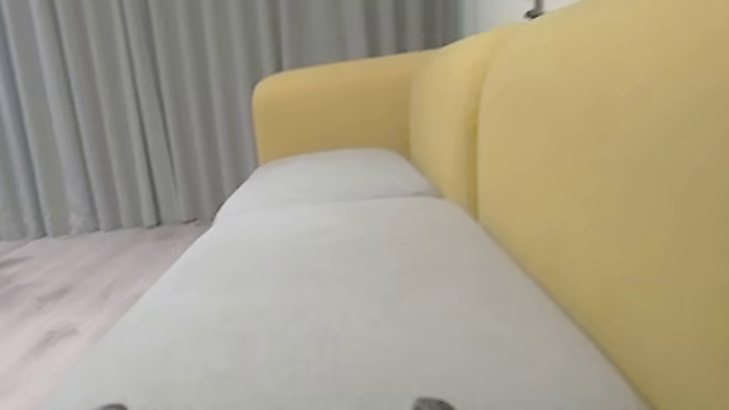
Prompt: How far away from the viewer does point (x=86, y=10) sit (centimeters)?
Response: About 341.8 cm

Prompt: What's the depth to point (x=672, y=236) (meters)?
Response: About 0.603 m

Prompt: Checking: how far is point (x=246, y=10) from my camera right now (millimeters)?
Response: About 3462 mm

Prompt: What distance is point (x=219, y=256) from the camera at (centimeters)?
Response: About 105.8 cm

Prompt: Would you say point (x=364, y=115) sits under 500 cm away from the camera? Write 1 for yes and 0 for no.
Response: 1

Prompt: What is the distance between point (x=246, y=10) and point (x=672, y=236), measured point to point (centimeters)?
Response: About 310.8 cm

